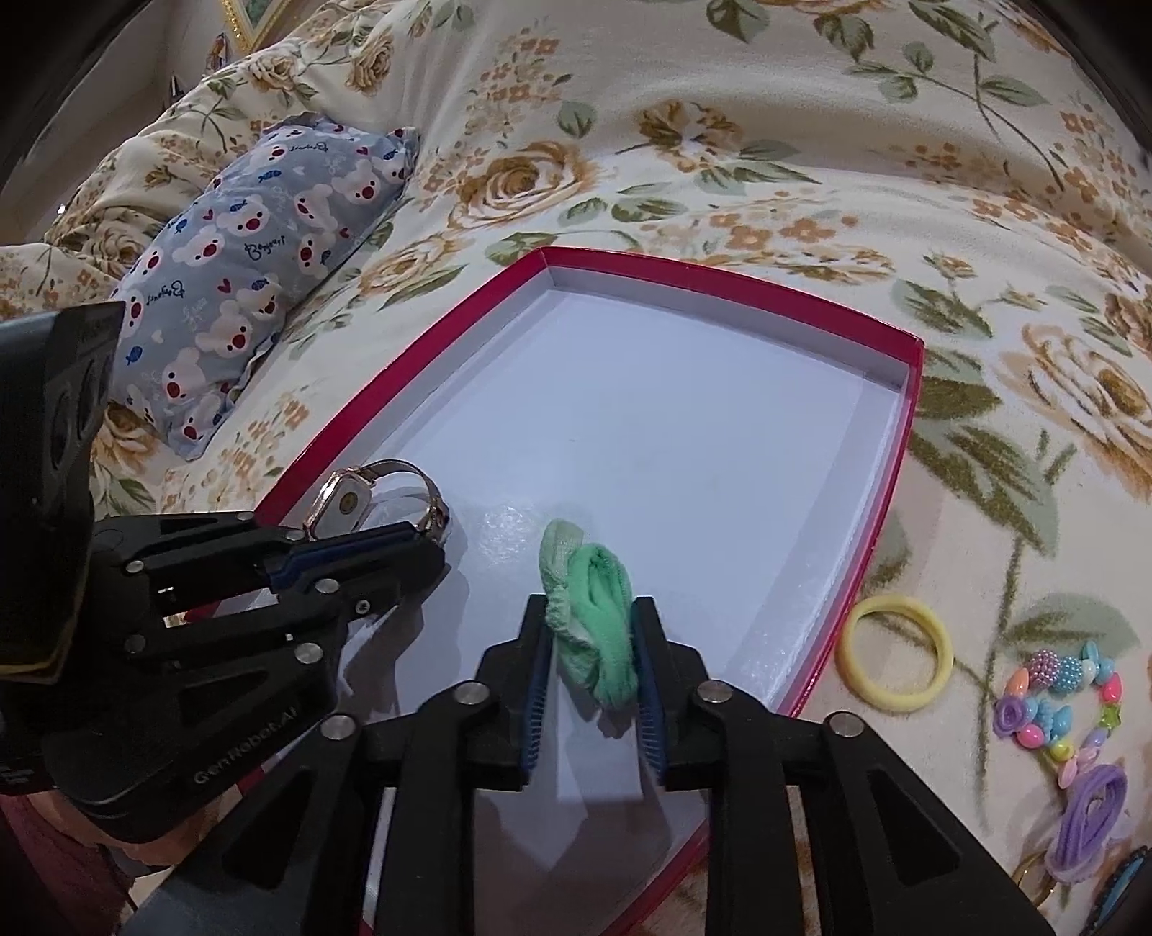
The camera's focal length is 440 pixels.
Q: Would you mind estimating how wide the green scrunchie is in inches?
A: 0.9 inches
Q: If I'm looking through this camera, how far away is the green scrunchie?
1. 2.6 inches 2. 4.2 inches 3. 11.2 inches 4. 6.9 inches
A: 2. 4.2 inches
